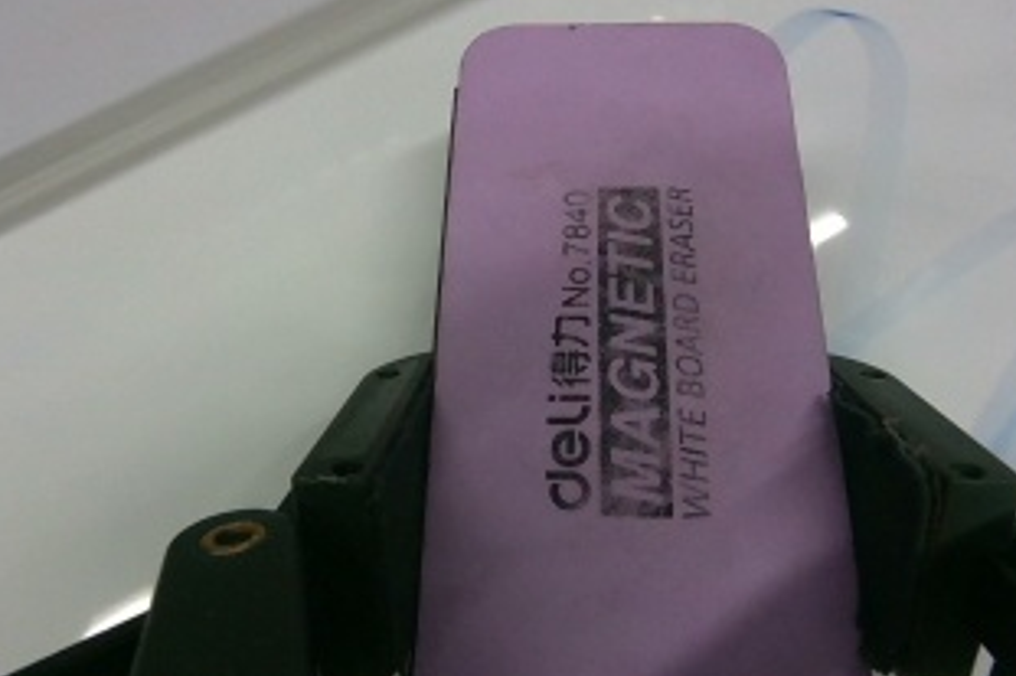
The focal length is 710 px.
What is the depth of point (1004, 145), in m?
0.133
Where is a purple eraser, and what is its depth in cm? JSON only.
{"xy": [638, 638], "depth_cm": 7.4}
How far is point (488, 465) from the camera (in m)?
0.080
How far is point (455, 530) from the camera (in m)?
0.078
